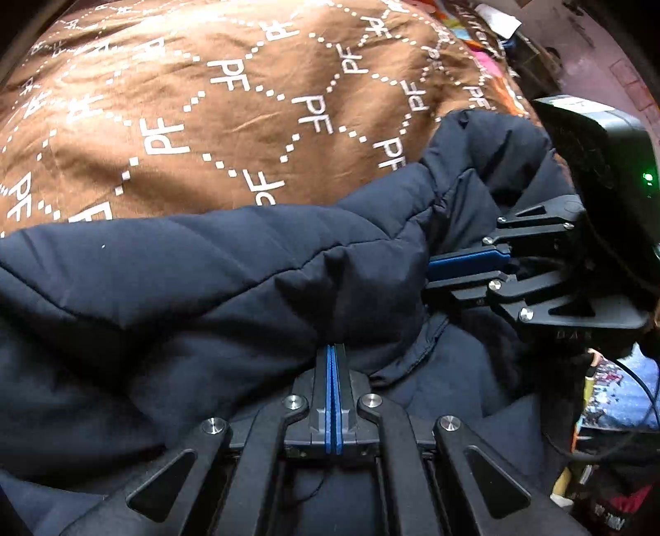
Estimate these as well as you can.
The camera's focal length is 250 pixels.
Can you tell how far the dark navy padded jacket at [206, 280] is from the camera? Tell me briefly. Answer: 7.4 cm from the camera.
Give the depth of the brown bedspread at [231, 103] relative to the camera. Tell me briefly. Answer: It's about 12.4 cm away.
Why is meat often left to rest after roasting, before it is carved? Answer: Resting helps the meat keep its juices when it is cut.
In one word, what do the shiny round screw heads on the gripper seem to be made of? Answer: Metal
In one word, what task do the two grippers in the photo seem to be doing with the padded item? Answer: Folding
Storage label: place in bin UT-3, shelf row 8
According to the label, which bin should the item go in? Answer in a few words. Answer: Bin UT-3
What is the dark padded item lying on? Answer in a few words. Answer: A brown patterned cloth
